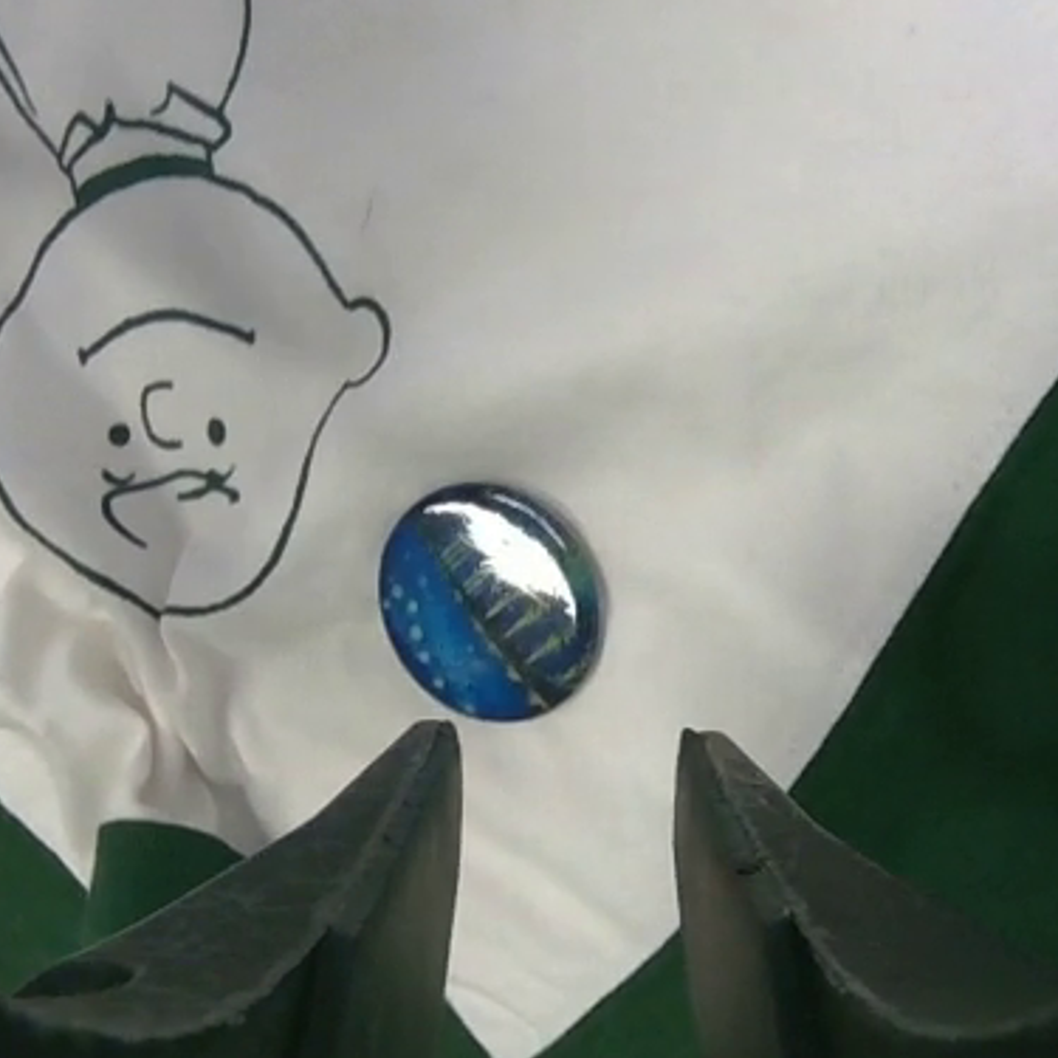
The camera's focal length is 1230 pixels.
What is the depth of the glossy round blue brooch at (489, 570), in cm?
22.6
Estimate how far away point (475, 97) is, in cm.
20.3
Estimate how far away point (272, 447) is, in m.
0.240
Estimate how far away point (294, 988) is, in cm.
7.1
